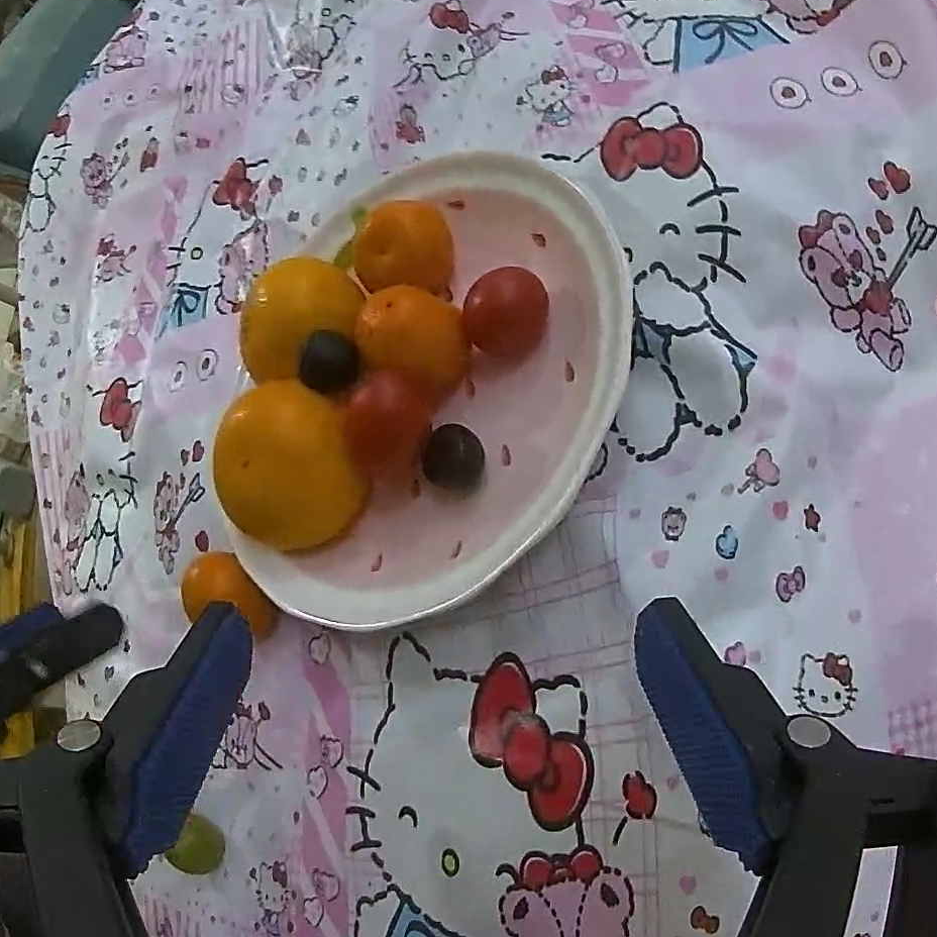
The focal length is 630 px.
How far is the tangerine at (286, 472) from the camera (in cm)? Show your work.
Real span ~ 6.4 cm
Endpoints: (253, 386), (314, 545)
Span in the image = sqrt((314 - 253)**2 + (545 - 386)**2) = 170 px
Distance from the camera = focal length * real span / span in the image = 630 * 6.4 / 170 = 23.7 cm
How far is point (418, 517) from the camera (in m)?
0.23
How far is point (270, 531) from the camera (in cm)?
22.6
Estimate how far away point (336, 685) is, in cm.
23.2
